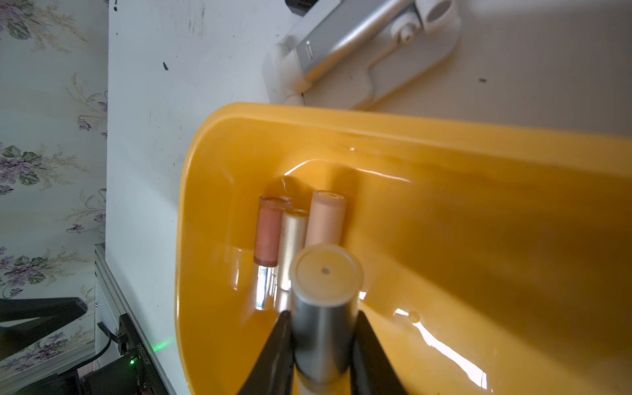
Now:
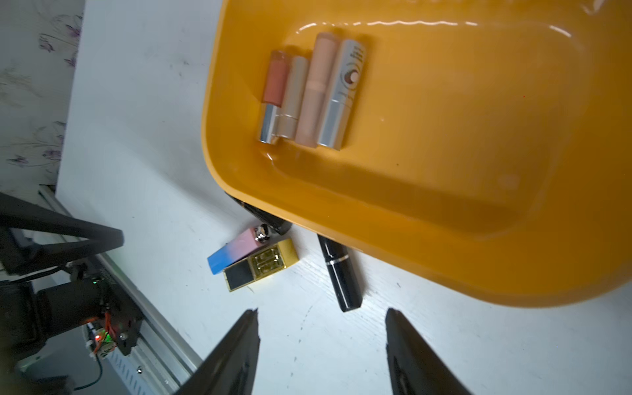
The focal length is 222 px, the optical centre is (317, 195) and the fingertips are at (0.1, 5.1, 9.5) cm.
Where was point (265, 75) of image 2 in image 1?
[255, 225]
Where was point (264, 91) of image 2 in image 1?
[256, 246]
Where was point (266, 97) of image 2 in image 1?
[259, 253]
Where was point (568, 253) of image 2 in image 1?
out of view
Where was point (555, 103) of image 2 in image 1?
out of view
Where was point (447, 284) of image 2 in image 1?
out of view
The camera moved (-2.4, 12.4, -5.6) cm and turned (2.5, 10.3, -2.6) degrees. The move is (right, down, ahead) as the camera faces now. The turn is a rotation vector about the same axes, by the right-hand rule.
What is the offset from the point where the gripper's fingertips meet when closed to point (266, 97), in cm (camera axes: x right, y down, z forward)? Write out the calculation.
In image 1: (259, 253)
Lens distortion: small
Without the rotation = (259, 253) rotated by (-2.5, -10.3, 2.6) degrees = (210, 264)
Shift in y = 264 - 97 = 167 px
Pixels from centre = 264 - 195 = 69 px
Depth = (focal length × move down - pixels from centre × move ahead) / shift = (222 × 12.4 - 69 × (-5.6)) / 167 = (2752.8 - (-386.4)) / 167 = 3139.2 / 167 = 18.8 cm
Right of the camera ≈ -4.3 cm
Down from the camera ≈ -7.8 cm
Offset = (right, down, depth) - fingertips = (-4.3, -7.8, 18.8) - (0.1, 5.1, 9.5) = (-4.4, -12.9, 9.3) cm
Would the fingertips close on that exact spot? no
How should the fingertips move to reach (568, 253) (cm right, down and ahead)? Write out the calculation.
In image 1: out of view, so can't triangulate
Depth by eye ≈ 10.4 cm
Right of the camera ≈ 11.8 cm
Down from the camera ≈ 2.5 cm
Offset = (right, down, depth) - fingertips = (11.8, 2.5, 10.4) - (0.1, 5.1, 9.5) = (11.7, -2.6, 0.9) cm
Would the fingertips close on that exact spot? no
